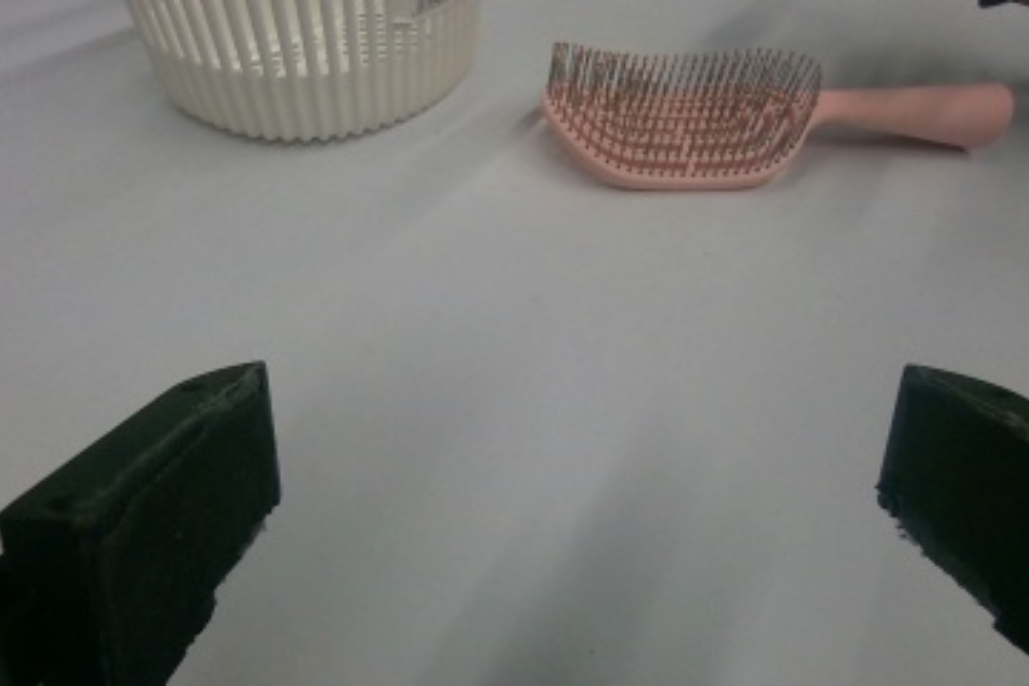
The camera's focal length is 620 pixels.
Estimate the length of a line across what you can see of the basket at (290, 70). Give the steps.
Real size ≈ 12.8 cm
Edges: (155, 70), (467, 70)
Size in pixels = 467 - 155 = 312 px
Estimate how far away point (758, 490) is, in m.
0.179
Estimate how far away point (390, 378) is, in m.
0.190
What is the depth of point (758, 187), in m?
0.273
